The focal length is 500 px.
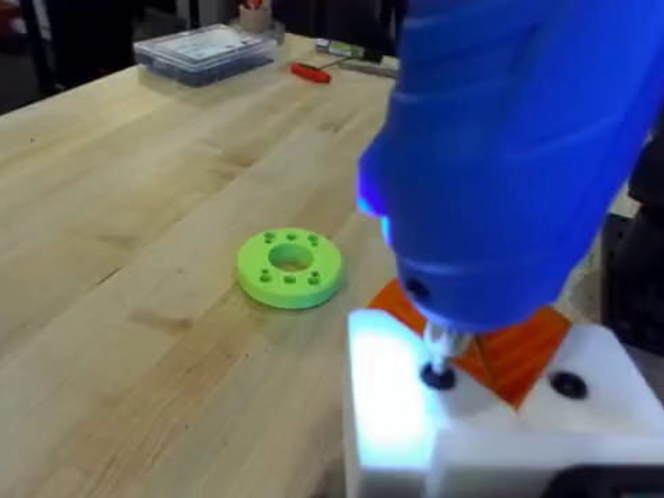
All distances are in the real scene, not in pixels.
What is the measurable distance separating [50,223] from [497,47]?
46.9cm

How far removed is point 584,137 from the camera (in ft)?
0.278

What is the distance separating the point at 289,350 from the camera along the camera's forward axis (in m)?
0.367

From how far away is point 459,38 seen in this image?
83 millimetres

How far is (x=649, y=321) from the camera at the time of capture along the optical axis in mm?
413

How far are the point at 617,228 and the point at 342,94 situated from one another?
439 mm

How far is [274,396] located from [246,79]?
23.27 inches

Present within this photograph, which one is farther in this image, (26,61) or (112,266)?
(26,61)

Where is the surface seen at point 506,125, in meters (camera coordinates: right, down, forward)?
(0.029, -0.021, 0.084)

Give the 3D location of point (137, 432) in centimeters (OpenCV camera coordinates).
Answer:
(-11.8, 11.1, 30.3)

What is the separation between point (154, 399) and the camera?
322 millimetres

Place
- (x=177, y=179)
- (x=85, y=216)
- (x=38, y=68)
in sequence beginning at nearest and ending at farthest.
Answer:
(x=85, y=216)
(x=177, y=179)
(x=38, y=68)

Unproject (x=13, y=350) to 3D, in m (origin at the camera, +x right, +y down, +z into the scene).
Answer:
(-0.218, 0.070, 0.341)

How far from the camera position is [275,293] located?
1.267ft

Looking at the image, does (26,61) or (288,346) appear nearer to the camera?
(288,346)

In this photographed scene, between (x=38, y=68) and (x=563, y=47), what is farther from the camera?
(x=38, y=68)

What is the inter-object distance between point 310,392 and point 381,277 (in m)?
0.141

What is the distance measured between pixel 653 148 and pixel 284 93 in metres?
0.518

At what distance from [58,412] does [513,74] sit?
327 millimetres

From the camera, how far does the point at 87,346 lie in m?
0.349

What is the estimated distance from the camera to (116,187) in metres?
0.513

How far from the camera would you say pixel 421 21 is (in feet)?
0.282

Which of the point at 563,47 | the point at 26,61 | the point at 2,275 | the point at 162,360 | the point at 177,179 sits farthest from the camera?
the point at 26,61
